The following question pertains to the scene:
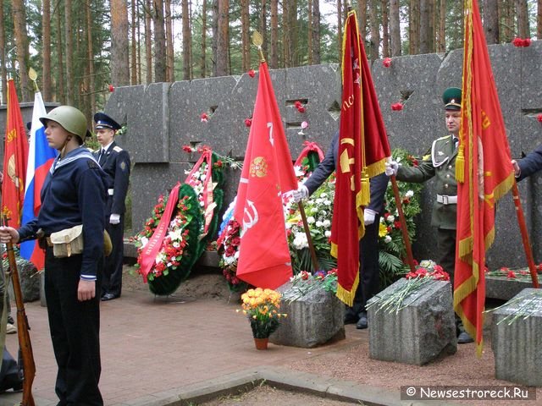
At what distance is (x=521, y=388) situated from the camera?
16.1 ft

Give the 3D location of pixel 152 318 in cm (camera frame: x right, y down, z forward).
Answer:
(-129, 125, 808)

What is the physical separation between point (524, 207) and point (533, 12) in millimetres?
25175

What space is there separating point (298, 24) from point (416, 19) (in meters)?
6.74

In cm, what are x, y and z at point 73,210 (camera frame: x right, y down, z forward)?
(-121, 4, 455)

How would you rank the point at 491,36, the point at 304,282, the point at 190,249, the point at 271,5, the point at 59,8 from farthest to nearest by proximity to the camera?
the point at 59,8, the point at 271,5, the point at 491,36, the point at 190,249, the point at 304,282

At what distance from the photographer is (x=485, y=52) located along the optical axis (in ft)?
18.6

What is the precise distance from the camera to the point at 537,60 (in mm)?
7238

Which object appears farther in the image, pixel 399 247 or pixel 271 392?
pixel 399 247

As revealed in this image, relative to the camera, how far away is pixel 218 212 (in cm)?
985

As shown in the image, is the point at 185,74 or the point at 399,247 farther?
the point at 185,74

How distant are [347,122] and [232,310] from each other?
310 centimetres

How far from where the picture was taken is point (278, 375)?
5.41m

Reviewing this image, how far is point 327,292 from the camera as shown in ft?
21.4

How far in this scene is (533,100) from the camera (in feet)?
24.0

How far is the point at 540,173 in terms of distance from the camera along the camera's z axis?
7391 mm

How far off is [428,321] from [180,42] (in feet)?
109

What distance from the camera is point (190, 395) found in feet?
16.4

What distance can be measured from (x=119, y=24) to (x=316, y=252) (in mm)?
8098

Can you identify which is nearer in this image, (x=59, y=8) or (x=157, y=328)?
(x=157, y=328)

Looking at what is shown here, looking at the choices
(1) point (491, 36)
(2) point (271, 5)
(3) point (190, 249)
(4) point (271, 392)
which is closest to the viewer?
(4) point (271, 392)

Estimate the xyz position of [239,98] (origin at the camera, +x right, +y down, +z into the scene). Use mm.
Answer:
(-429, -1413, 10062)

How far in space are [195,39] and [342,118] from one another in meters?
30.9
